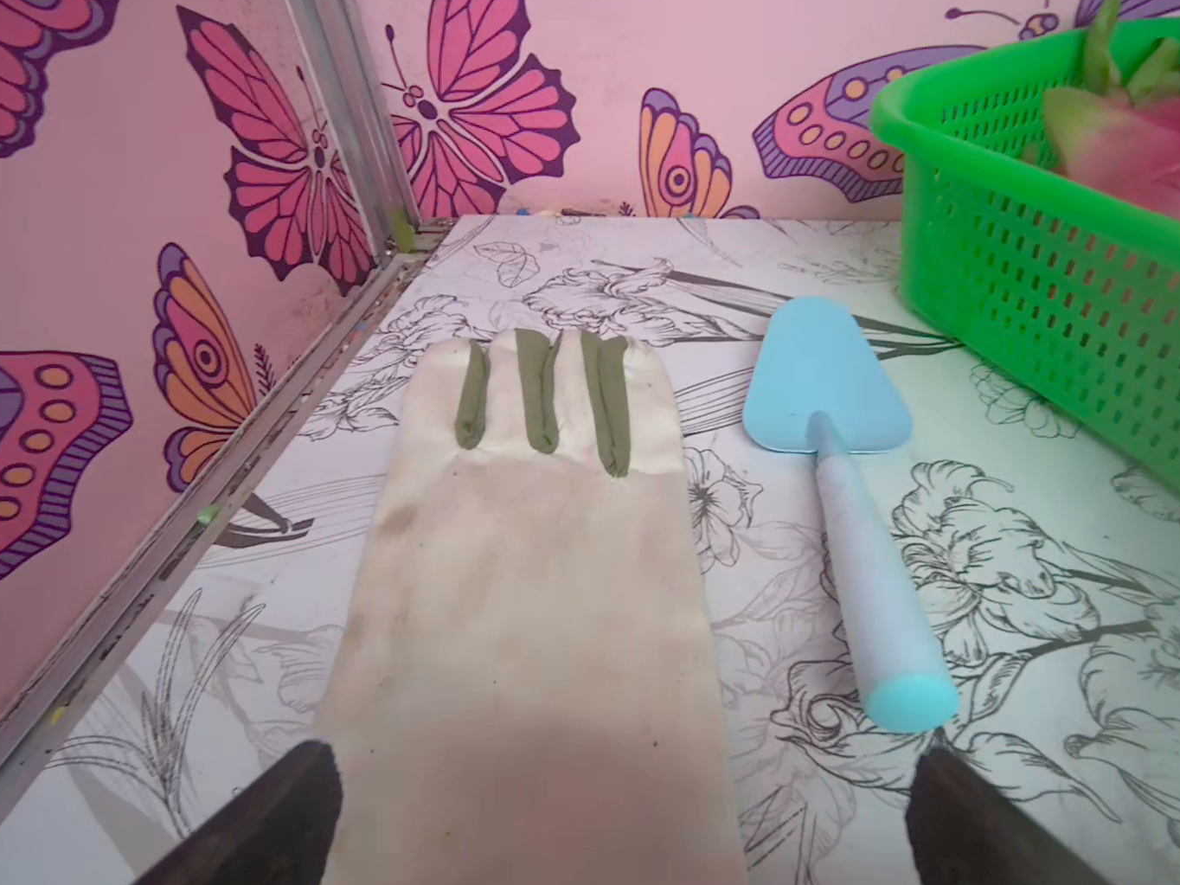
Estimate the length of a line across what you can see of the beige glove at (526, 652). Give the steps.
Real size ≈ 13.1 cm
Edge pixels: (338, 652), (715, 652)
Size in the image = 715 − 338 = 377 px
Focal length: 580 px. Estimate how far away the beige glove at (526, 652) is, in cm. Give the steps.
Distance = focal length × real size ÷ size in the image = 580 × 13.1 ÷ 377 = 20.2 cm
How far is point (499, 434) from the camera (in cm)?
26.8
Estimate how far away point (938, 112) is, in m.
0.305
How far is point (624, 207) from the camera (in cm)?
47.0
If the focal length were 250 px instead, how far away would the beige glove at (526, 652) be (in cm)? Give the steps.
Distance = focal length × real size ÷ size in the image = 250 × 13.1 ÷ 377 = 8.7 cm
